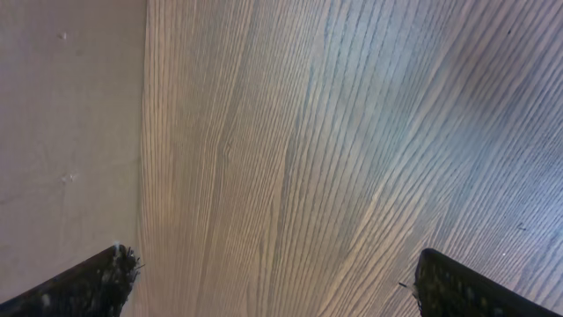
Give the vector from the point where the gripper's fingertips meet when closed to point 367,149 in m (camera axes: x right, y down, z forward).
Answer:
(0.101, -0.044, 0.230)

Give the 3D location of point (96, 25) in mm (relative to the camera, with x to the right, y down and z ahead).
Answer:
(-227, -165, 352)

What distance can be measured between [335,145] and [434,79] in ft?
0.400

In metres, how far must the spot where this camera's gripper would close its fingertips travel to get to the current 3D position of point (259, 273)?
0.387

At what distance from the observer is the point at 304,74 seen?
32.9cm

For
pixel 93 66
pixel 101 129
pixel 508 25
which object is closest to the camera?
pixel 508 25

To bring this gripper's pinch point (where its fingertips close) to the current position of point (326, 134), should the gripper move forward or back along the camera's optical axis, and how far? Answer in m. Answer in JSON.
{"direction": "forward", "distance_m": 0.245}

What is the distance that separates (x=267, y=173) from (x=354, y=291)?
0.656 ft

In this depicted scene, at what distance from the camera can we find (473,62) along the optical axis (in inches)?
10.29

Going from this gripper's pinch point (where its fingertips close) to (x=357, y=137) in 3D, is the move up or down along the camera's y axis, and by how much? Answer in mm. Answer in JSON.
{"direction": "up", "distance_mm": 57}

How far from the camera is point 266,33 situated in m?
0.334

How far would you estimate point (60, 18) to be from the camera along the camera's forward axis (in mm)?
318

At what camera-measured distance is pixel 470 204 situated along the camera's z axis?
0.298 meters

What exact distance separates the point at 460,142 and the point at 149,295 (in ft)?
2.090

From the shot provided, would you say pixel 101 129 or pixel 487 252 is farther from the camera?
pixel 101 129

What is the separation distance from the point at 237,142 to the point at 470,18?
0.946ft

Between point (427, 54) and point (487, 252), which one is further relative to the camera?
point (487, 252)

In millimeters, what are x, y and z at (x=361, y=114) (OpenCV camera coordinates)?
(91, -47, 317)

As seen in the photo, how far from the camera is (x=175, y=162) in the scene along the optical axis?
1.495ft

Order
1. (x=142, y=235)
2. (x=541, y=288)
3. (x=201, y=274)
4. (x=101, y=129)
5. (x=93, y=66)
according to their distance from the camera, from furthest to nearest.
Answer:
(x=142, y=235)
(x=201, y=274)
(x=101, y=129)
(x=93, y=66)
(x=541, y=288)

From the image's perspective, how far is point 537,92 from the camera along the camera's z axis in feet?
0.817

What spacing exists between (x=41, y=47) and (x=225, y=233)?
334 millimetres

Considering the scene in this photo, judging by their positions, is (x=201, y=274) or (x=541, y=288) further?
(x=201, y=274)

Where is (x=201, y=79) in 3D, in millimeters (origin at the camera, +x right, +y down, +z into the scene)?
(-105, -106, 389)

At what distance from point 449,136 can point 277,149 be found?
7.69 inches

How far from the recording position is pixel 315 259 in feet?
1.309

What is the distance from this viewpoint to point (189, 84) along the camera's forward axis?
40.0 centimetres
